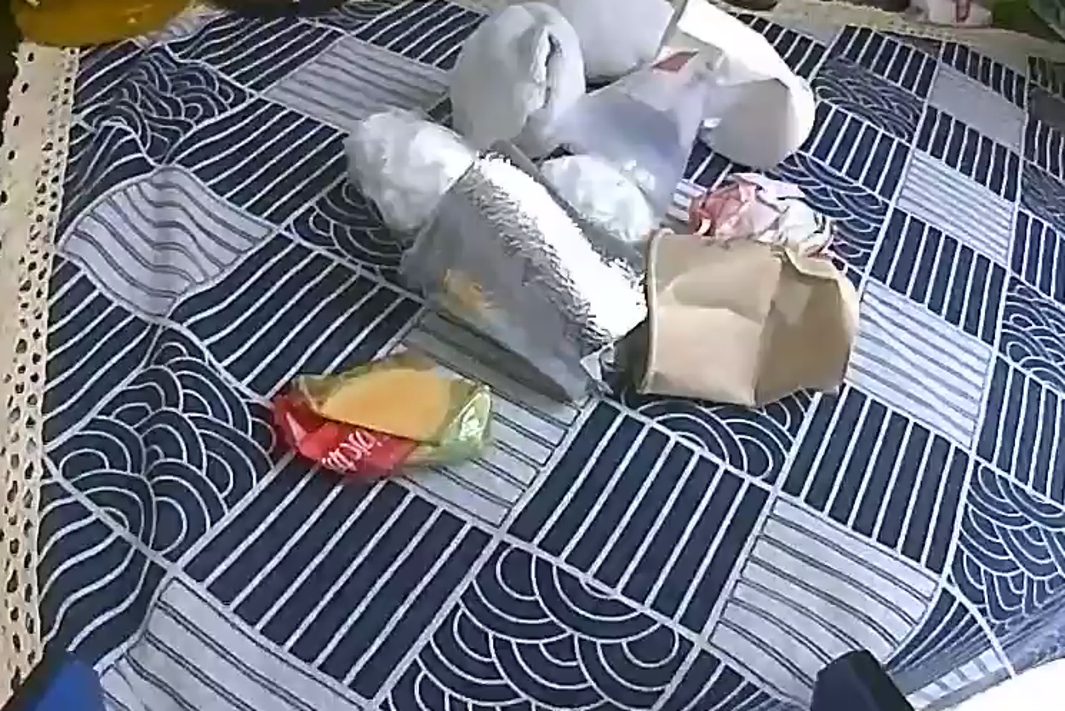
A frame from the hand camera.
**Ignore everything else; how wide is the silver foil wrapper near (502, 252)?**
Edge to edge, the silver foil wrapper near (502, 252) spans 0.051m.

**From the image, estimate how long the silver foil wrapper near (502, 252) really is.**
Measured end to end, the silver foil wrapper near (502, 252) is approximately 0.077m.

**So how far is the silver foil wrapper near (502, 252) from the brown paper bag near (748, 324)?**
The vector from the silver foil wrapper near (502, 252) to the brown paper bag near (748, 324) has a length of 0.095m.

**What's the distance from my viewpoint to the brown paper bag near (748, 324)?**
Looking through the camera, the brown paper bag near (748, 324) is about 0.310m away.

